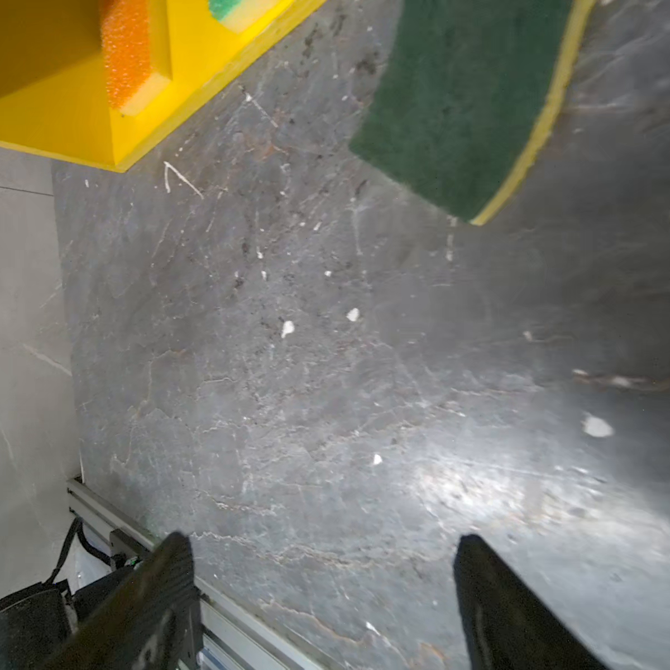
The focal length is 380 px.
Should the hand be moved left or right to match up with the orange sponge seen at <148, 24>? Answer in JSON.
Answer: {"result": "left"}
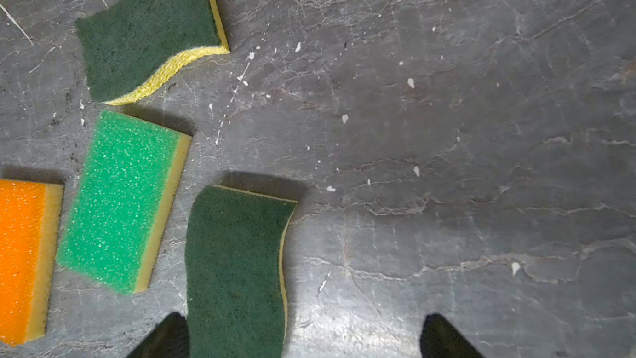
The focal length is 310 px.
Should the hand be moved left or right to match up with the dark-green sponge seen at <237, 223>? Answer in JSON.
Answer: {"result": "left"}
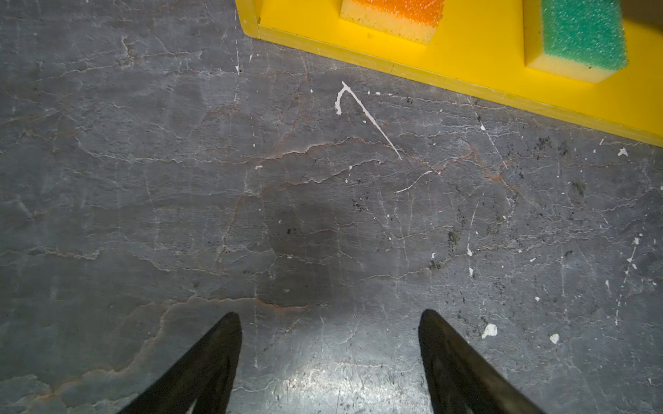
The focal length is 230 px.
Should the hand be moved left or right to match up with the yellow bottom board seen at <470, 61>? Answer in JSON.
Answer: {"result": "right"}
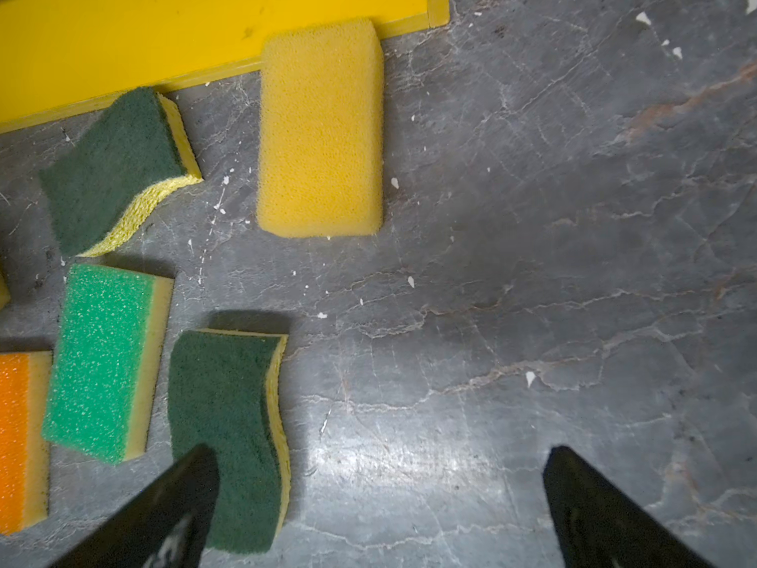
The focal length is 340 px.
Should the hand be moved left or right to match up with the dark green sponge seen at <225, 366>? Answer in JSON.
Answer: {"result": "left"}
